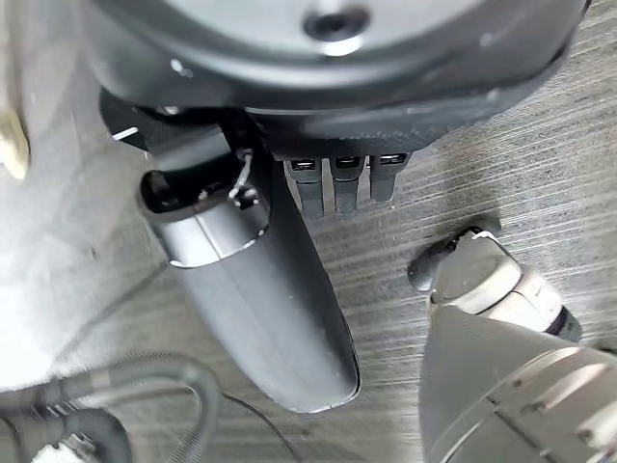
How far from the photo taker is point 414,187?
0.59 meters

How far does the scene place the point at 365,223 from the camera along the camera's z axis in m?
0.64

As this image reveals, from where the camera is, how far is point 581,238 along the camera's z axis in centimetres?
50.3

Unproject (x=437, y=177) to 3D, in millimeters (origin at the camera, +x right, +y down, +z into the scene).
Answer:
(260, -127, 577)

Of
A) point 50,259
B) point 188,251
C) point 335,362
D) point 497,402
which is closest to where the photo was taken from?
point 188,251

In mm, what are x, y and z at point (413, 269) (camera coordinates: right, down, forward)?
(220, 60, 599)

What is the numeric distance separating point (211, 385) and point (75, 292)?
0.61 m

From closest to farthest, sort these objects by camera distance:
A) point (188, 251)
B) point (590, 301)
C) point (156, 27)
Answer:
point (156, 27), point (188, 251), point (590, 301)

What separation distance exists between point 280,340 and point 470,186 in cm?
59.2

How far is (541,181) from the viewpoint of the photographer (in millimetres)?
518

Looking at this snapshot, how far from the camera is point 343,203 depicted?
6.93 inches

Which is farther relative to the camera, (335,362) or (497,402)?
(497,402)

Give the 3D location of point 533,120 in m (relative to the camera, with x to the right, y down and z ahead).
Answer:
(0.407, -0.216, 0.516)

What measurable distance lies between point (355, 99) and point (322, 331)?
0.06 metres

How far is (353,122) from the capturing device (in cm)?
6.2

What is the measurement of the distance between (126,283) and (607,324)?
118.4 centimetres

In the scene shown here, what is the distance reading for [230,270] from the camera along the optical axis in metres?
0.07

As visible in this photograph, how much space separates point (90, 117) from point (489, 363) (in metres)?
1.13

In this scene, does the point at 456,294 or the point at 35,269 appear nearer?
the point at 456,294

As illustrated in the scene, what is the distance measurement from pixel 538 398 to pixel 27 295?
154.1cm

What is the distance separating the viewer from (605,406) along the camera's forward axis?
136mm

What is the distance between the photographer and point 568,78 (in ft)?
1.62

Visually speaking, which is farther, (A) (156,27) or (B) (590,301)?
(B) (590,301)
